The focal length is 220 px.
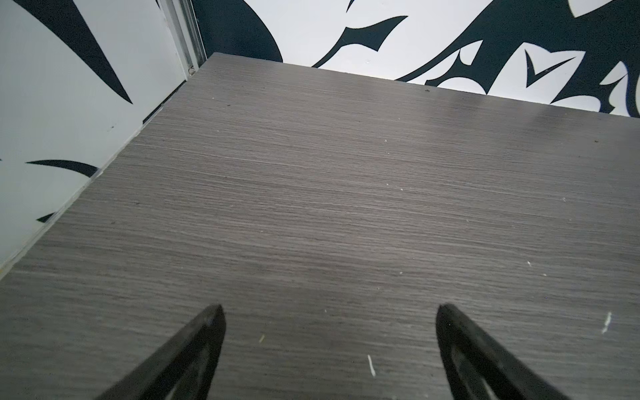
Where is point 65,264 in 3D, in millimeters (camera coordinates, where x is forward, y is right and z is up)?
(158, -186, -49)

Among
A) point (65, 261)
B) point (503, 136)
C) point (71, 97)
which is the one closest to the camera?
point (65, 261)

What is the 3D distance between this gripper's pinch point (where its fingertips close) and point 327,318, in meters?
0.066

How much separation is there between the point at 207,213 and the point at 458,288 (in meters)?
0.214

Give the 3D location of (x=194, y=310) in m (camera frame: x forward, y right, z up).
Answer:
(0.147, -0.089, -0.074)

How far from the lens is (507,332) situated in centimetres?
15.8

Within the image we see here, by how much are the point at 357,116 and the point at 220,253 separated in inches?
9.21

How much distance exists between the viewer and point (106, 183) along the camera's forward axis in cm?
20.2

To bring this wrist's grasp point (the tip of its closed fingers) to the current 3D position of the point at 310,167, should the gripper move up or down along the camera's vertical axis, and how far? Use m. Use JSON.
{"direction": "up", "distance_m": 0.074}

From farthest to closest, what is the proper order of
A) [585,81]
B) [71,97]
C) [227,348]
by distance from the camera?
[585,81]
[71,97]
[227,348]

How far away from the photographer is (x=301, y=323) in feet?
0.488

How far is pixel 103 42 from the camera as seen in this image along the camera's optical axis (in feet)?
0.860

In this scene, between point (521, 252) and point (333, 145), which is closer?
point (521, 252)

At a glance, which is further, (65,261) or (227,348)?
(65,261)

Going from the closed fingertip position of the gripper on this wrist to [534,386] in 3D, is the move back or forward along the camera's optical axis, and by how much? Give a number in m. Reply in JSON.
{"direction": "back", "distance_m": 0.037}

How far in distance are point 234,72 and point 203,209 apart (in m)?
0.247

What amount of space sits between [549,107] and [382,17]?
321mm

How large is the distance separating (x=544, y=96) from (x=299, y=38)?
0.464 meters

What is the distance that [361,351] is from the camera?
5.61 inches

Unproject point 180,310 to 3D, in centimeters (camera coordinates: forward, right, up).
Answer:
(14.7, -9.8, -7.4)

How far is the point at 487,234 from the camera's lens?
0.208m

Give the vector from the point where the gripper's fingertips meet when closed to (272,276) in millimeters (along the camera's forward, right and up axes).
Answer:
(72, -40, -9)

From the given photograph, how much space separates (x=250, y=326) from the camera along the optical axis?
14.5cm

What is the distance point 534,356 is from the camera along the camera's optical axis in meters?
0.151

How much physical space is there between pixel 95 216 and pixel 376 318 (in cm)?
23.5

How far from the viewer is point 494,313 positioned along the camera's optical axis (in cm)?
16.5
